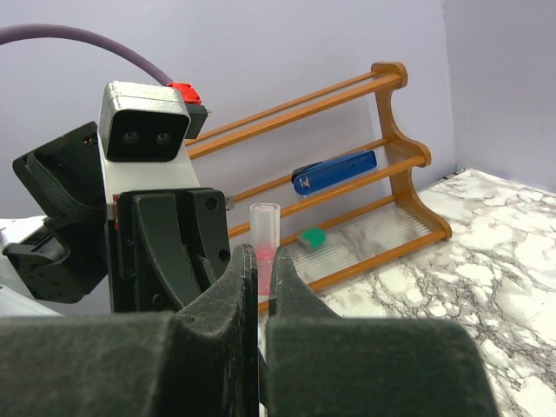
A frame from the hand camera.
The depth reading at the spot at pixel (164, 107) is 18.1 cm.
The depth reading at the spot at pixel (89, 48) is 55.6 cm.
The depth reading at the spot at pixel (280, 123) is 54.7 cm.
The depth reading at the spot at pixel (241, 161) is 68.5 cm.
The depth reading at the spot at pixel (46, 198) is 24.5 cm.
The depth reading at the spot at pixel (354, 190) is 76.5 cm.
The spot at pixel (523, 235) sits 57.2 cm from the camera.
